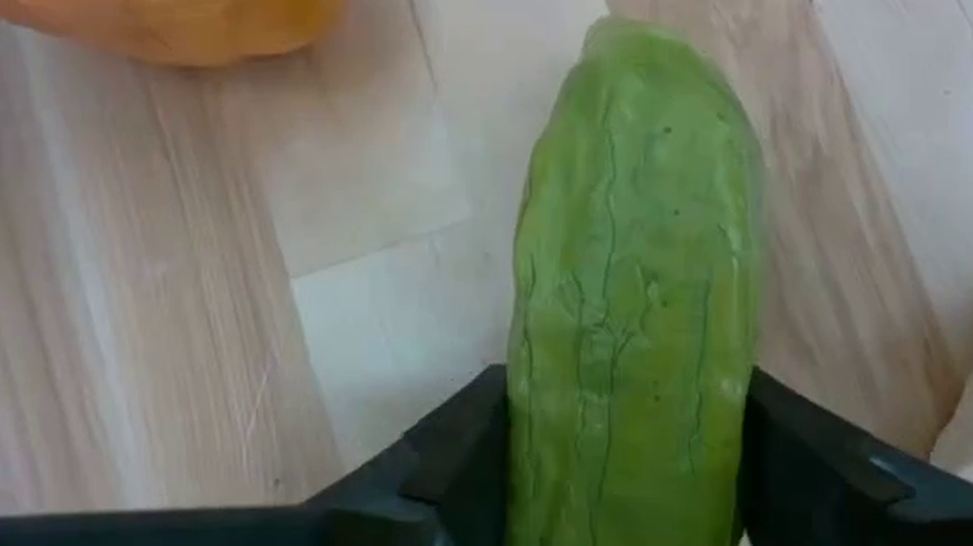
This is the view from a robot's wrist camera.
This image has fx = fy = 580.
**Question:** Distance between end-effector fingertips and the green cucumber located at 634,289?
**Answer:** 3.2 centimeters

